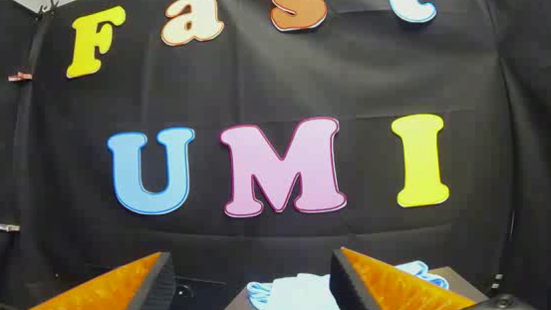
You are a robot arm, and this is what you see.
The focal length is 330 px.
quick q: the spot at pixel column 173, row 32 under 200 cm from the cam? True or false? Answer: True
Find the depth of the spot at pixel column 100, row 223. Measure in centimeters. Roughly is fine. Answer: 96 cm
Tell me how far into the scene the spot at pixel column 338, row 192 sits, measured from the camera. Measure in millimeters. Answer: 850 mm
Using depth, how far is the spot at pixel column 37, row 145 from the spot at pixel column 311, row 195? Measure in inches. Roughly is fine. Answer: 42 in
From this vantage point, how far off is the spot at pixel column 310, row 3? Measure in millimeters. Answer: 918 mm
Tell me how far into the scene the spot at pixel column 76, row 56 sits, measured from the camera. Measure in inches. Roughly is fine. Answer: 42 in
